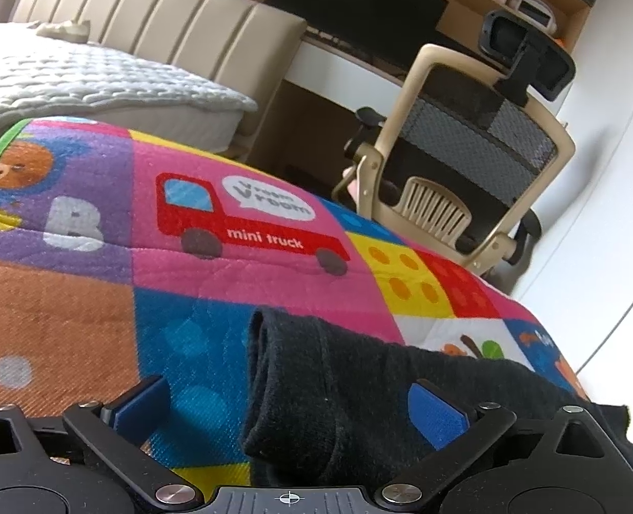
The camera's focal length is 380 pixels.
what is distance of pixel (x=564, y=381) to the camera
I need it in millimetres. Tell me briefly.
The camera is 368 mm from pixel (x=564, y=381).
What's the distance from my viewpoint to pixel (x=288, y=49) in millimetres? Tell me briefly.
1111 mm or so.
Estimate the camera's range to the mat at pixel (x=29, y=310). I need it in millimetres. Tell me briefly.
It's 131 mm away.
Report the point-to-point distance between the mat at pixel (x=29, y=310) and pixel (x=564, y=381). I need it in millimetres. Tell me briefly.
Roughly 494 mm.
Taking 55 mm as the threshold, is pixel (x=226, y=481) beyond it from the camera?
yep
Pixel (x=77, y=184) nearer to the lens than pixel (x=111, y=2)?
yep
Of the two, pixel (x=339, y=11) and pixel (x=245, y=2), which is closest to the camera? Tell me briefly.
Pixel (x=245, y=2) is the nearer one.
